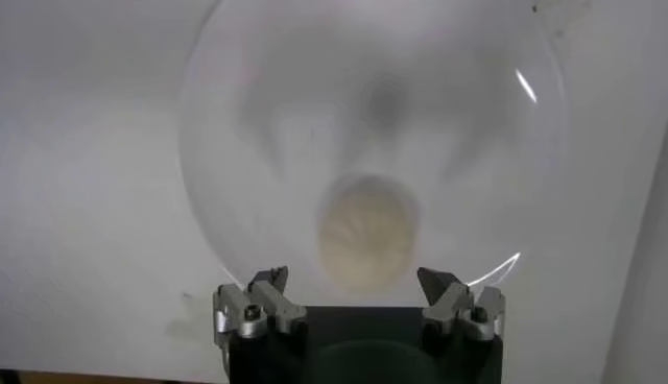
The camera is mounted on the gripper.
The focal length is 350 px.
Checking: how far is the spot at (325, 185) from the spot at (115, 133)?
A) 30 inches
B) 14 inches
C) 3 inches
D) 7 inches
D) 7 inches

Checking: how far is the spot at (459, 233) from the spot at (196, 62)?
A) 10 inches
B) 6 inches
A) 10 inches

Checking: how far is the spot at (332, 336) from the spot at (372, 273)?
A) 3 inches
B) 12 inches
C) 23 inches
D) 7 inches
D) 7 inches

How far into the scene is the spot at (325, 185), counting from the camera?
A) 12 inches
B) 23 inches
A) 12 inches

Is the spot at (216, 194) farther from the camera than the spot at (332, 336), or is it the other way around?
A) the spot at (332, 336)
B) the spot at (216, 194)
B) the spot at (216, 194)

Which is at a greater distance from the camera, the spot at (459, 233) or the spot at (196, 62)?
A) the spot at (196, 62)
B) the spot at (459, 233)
B) the spot at (459, 233)

